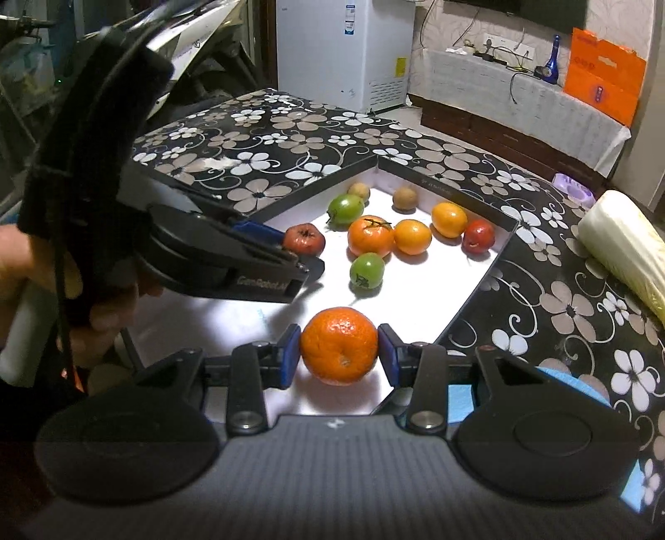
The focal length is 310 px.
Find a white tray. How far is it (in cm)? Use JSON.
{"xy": [423, 291], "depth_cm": 24.4}
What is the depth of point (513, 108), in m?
1.31
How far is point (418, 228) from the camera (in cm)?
25.8
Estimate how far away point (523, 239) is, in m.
0.30
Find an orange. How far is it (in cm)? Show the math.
Position in the image: (340, 340)
Endpoints: (338, 307), (338, 385)
Span in pixels = 385 - 307 = 78 px
Actual span ≈ 3.6 cm
Depth = focal length × actual span / span in pixels = 310 × 3.6 / 78 = 14.3 cm
